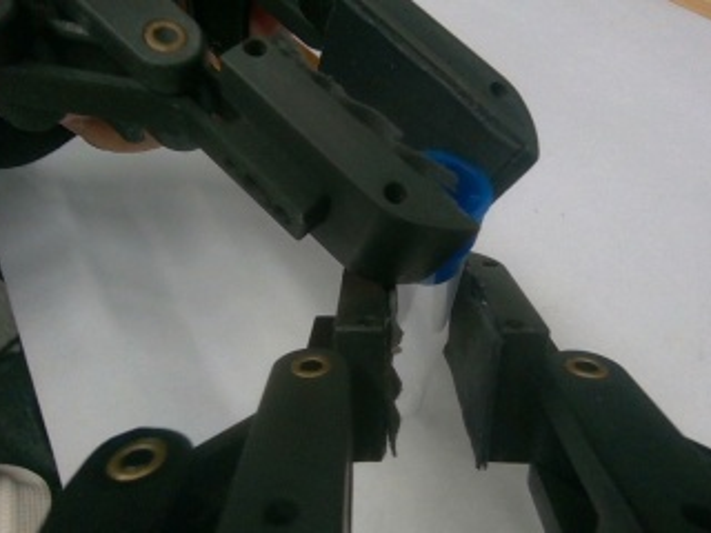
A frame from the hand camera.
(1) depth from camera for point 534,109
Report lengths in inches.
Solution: About 12.2 in
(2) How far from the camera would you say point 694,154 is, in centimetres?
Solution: About 27.8 cm
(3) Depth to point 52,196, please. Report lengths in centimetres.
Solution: About 29.4 cm
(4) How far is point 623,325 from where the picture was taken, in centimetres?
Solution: About 22.0 cm
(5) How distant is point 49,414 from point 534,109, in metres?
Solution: About 0.317 m
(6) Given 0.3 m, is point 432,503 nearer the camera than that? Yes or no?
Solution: Yes
